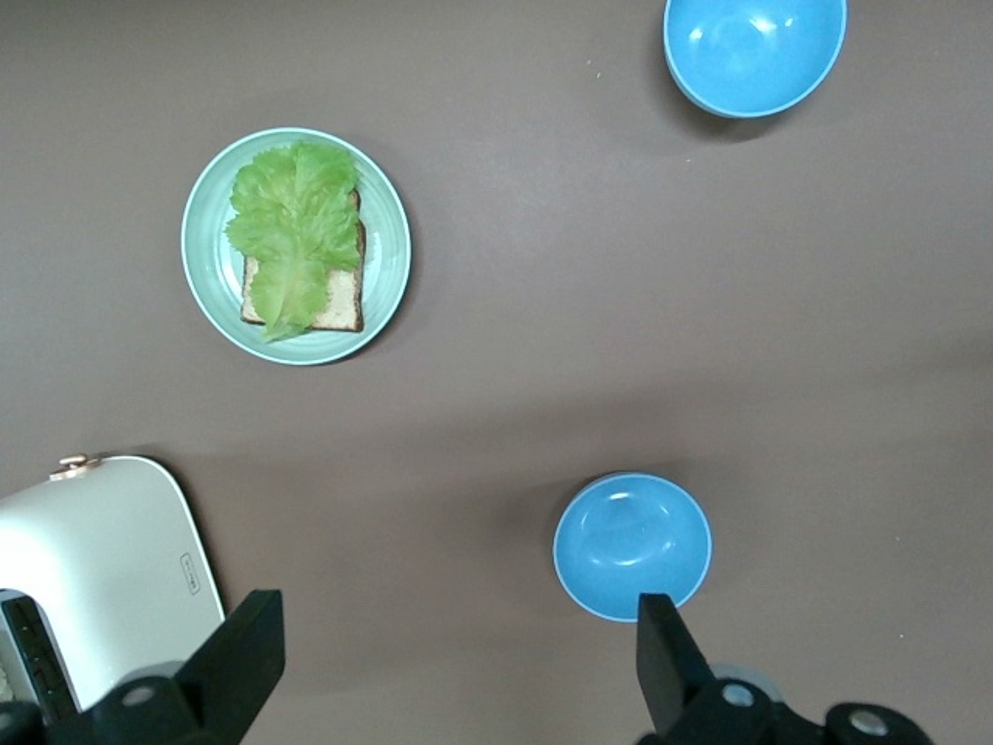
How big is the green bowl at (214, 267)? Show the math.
True size ≈ 19.9 cm
Edge pixels: (296, 128), (296, 363)
Apparent size = 363 - 128 = 235 px
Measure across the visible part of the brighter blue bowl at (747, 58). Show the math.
True size ≈ 12.7 cm
Edge pixels: (666, 58), (835, 58)
Apparent size = 835 - 666 = 169 px
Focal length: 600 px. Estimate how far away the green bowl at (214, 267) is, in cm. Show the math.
Depth = focal length * true size / apparent size = 600 * 19.9 / 235 = 50.8 cm
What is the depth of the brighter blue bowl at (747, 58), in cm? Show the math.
Depth = focal length * true size / apparent size = 600 * 12.7 / 169 = 45.1 cm
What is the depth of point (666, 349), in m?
0.539
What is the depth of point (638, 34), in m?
0.498
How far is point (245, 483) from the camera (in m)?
0.574
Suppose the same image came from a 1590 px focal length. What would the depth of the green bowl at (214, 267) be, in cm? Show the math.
Depth = focal length * true size / apparent size = 1590 * 19.9 / 235 = 134.6 cm
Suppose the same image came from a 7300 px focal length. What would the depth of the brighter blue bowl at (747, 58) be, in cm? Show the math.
Depth = focal length * true size / apparent size = 7300 * 12.7 / 169 = 548.6 cm
